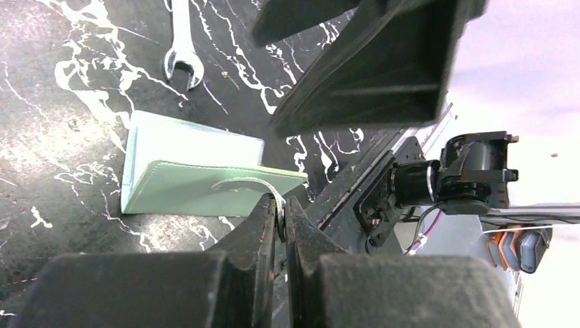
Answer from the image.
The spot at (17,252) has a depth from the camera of 175 millimetres.
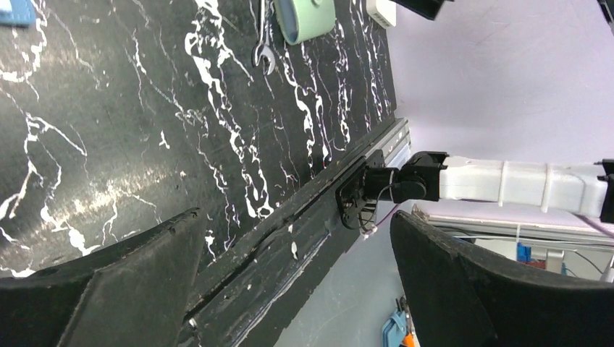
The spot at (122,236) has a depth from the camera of 247 millimetres.
